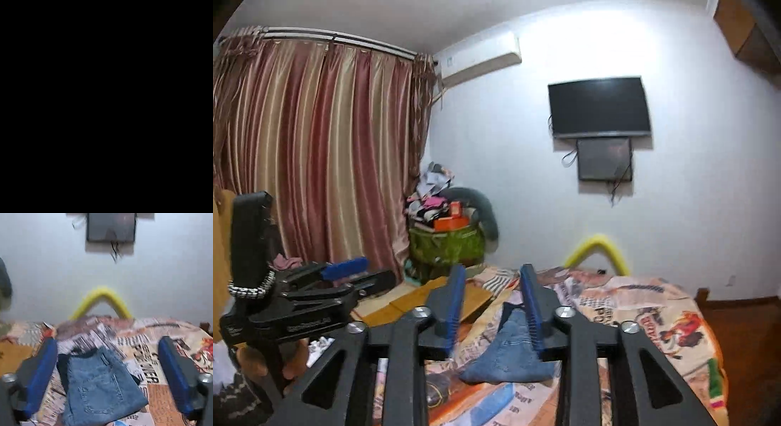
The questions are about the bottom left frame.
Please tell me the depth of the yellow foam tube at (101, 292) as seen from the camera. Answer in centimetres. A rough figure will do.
Around 171 cm
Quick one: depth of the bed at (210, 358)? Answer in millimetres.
Around 752 mm
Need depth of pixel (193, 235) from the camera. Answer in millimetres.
Around 1573 mm
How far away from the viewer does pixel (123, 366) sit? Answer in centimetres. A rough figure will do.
Around 59 cm
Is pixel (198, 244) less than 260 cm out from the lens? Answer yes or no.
Yes
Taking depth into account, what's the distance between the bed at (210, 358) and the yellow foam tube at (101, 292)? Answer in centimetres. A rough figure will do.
Around 117 cm
